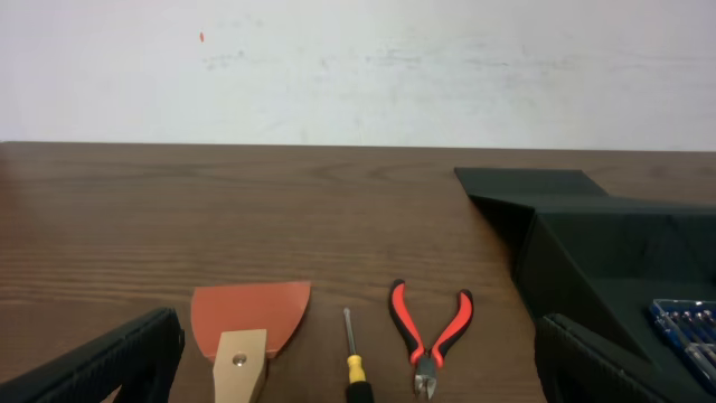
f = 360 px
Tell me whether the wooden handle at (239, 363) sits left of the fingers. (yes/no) yes
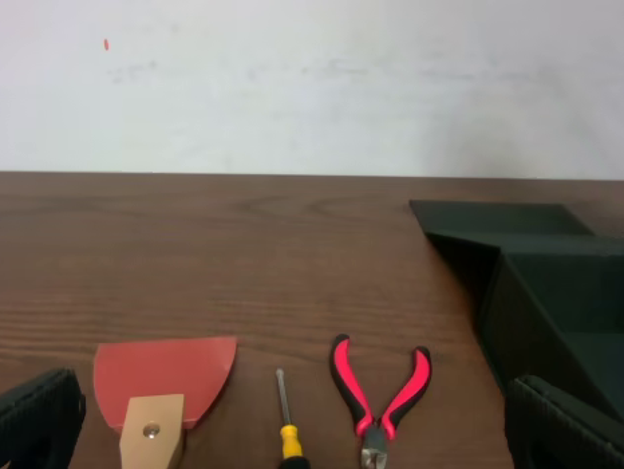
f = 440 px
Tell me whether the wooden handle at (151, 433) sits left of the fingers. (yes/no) yes
